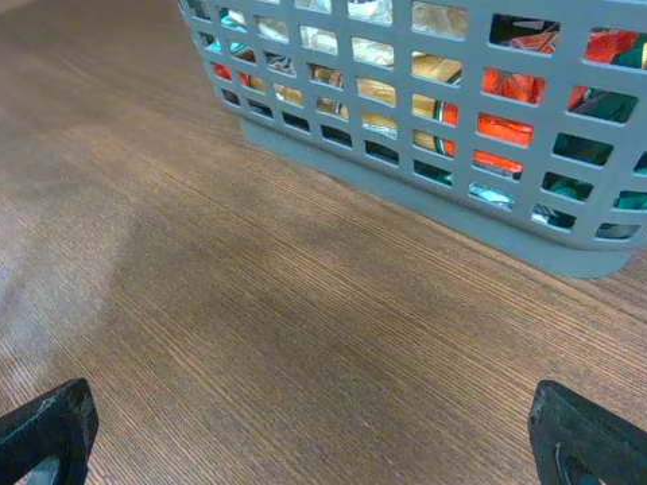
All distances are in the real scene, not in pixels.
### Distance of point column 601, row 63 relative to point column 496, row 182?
roughly 8.2 cm

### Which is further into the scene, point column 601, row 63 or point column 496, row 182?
point column 496, row 182

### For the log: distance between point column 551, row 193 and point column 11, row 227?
roughly 39.0 cm

